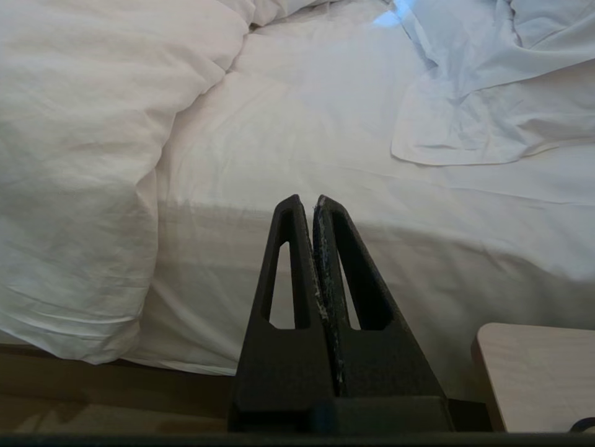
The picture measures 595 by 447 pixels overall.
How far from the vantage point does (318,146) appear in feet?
1.42

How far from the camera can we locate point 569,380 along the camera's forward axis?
0.29 meters

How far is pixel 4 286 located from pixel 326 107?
1.320ft

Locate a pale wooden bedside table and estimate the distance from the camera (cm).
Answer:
[555,372], 29.4 cm

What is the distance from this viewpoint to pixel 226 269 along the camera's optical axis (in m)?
0.40

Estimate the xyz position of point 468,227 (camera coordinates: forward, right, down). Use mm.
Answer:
(369, 157, 4)

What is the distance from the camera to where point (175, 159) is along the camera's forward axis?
405 millimetres

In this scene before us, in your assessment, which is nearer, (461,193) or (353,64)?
(461,193)

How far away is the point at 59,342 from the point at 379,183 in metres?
0.35

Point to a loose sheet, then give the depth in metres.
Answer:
[504, 112], 0.422 metres

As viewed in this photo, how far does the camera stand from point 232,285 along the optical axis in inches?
16.02

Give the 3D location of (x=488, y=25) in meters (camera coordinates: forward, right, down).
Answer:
(0.512, 0.244, -0.254)

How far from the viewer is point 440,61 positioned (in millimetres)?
592

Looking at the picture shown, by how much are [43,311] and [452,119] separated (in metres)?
0.48

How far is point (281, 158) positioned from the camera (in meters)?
0.41

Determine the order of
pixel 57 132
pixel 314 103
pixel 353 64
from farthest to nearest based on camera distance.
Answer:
pixel 353 64
pixel 314 103
pixel 57 132

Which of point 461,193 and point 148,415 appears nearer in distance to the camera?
point 461,193

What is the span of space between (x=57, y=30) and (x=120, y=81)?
0.08m

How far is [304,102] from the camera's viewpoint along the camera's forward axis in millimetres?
516
